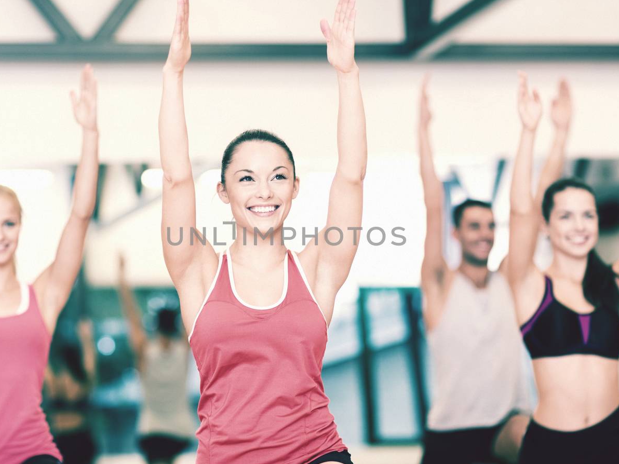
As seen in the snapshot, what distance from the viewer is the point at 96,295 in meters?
4.50

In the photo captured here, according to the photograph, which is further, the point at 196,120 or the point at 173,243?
the point at 196,120

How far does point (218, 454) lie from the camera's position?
2558mm

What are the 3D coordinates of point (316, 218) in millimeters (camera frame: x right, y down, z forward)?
(39, -77, 4683)

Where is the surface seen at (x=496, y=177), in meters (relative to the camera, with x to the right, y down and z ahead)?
(1.06, -0.31, 4.79)

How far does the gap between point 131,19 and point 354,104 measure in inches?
99.5

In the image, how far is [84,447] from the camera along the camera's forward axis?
14.4 ft

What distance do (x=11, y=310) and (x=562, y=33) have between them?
142 inches

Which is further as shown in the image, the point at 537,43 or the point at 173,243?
the point at 537,43

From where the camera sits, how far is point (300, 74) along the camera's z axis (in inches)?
190

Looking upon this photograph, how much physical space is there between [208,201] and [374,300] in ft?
3.52

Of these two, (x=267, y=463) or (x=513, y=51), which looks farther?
(x=513, y=51)

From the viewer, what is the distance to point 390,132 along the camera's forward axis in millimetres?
4861

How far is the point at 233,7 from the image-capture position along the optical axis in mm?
4836

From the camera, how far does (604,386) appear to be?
12.1 ft

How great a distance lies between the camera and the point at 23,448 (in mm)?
3269

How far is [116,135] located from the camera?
15.3ft

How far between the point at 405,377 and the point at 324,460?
220 centimetres

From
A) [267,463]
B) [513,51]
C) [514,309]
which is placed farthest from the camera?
[513,51]

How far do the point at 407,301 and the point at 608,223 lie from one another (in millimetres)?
1232

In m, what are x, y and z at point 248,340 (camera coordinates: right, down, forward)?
(-0.19, 0.33, 2.57)

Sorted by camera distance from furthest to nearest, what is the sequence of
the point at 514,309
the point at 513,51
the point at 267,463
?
the point at 513,51 > the point at 514,309 > the point at 267,463

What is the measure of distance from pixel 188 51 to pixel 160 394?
2286mm
